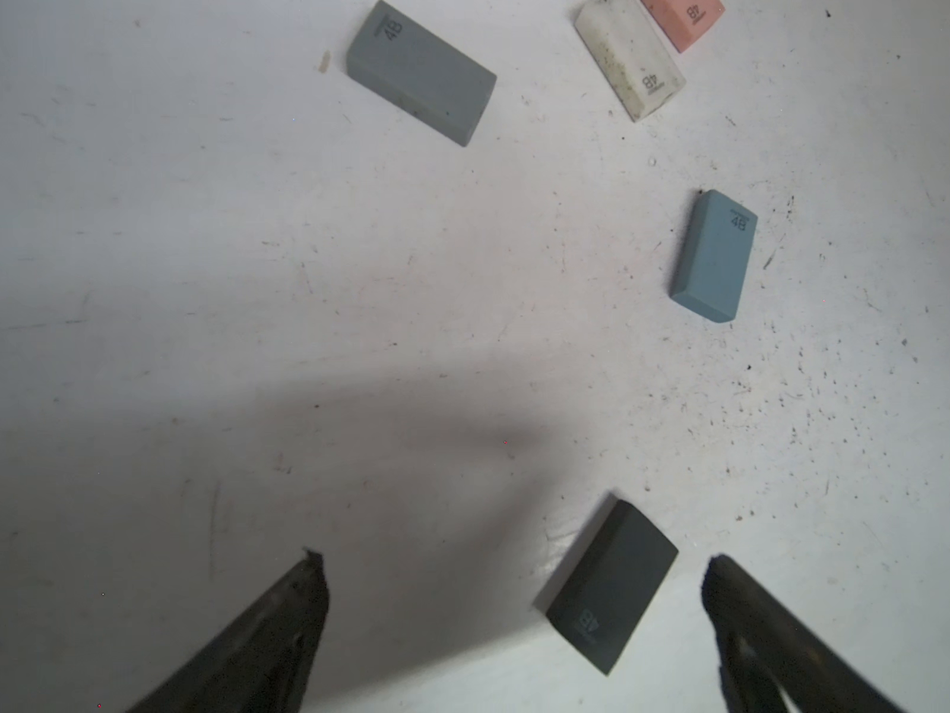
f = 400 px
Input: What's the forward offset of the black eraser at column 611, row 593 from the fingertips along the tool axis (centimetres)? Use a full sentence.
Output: Along the gripper's pointing direction, the black eraser at column 611, row 593 lies ahead of the fingertips by 2.0 cm.
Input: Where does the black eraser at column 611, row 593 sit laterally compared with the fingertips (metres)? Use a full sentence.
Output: Taken left-right from the claw, the black eraser at column 611, row 593 is located 0.033 m right.
